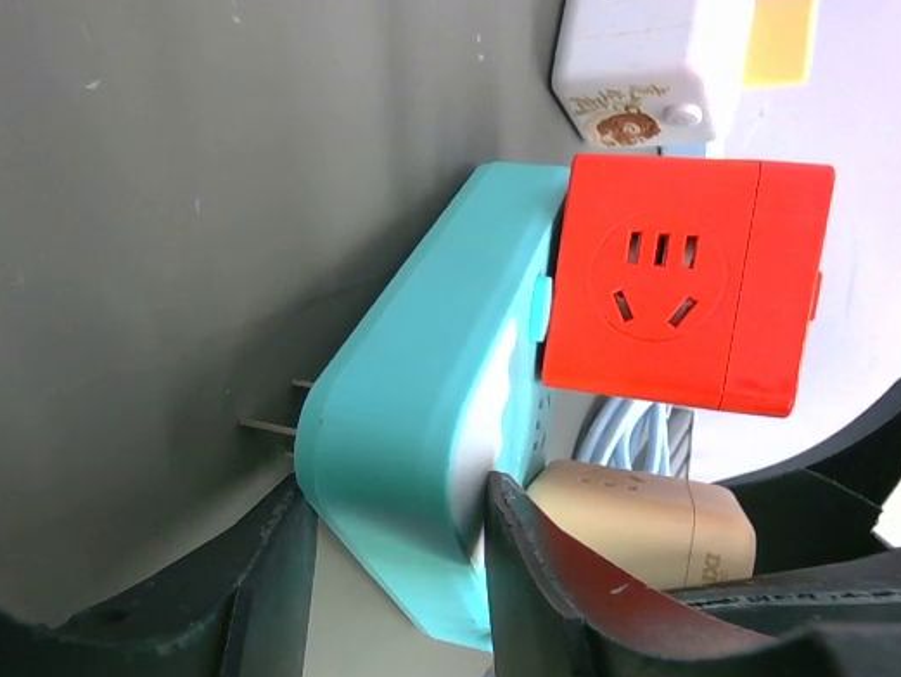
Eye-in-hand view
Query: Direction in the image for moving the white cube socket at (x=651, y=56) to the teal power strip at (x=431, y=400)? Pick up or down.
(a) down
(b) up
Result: a
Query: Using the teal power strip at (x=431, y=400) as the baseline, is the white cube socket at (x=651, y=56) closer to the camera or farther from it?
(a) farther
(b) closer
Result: a
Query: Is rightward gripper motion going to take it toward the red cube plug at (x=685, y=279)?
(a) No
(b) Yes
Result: b
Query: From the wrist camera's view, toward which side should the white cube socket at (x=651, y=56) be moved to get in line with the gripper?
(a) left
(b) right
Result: a
